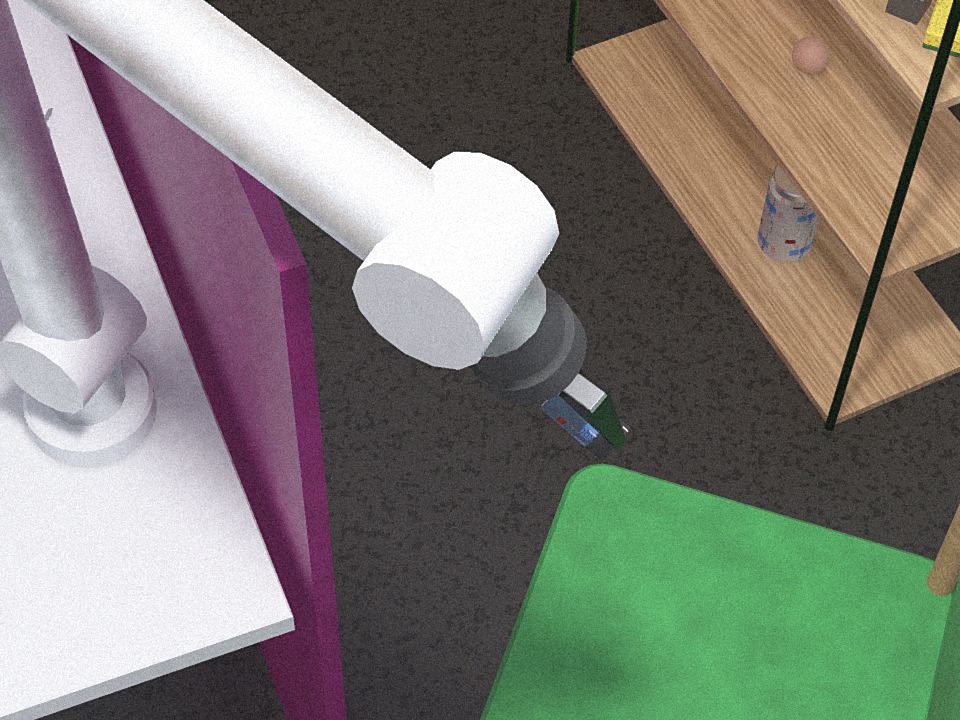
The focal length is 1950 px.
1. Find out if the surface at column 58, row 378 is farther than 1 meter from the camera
Yes
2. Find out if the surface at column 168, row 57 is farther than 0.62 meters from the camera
Yes
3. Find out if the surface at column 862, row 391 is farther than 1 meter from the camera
Yes
